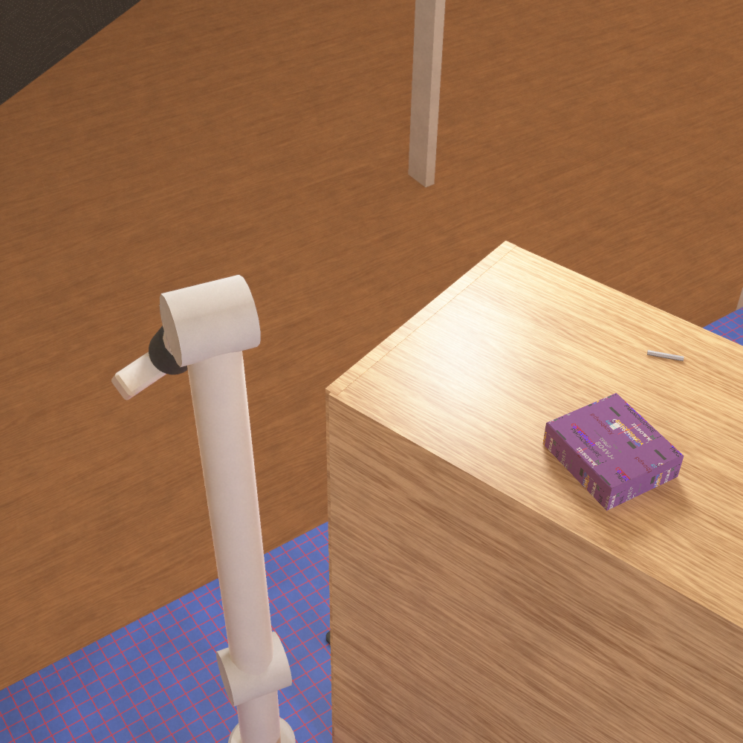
Is it the surface at (511, 188) or the box at pixel (612, 450) that's closer to the camera?

The box at pixel (612, 450)

the depth at the surface at (74, 617)?

Roughly 2.37 m

From the camera, how far is the surface at (436, 617)?

Roughly 1.06 m

If you measured from the camera, would the surface at (287, 649) or the surface at (345, 703) be closer?

The surface at (345, 703)

farther from camera: the surface at (276, 698) than the surface at (424, 292)? Yes or no?

No

